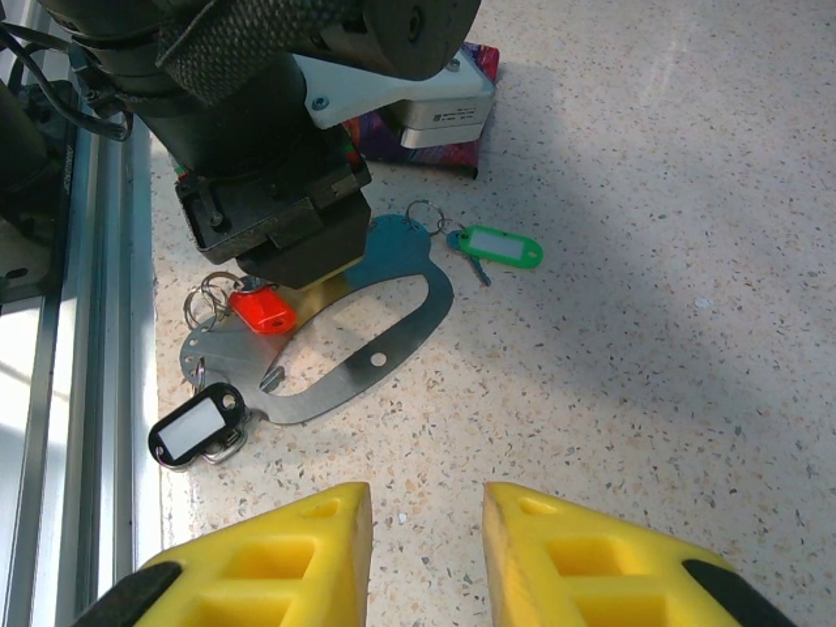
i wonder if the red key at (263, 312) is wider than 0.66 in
Yes

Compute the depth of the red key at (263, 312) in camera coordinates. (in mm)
Around 250 mm

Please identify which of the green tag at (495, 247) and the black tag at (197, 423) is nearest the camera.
The black tag

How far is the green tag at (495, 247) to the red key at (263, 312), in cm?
Around 12.9 cm

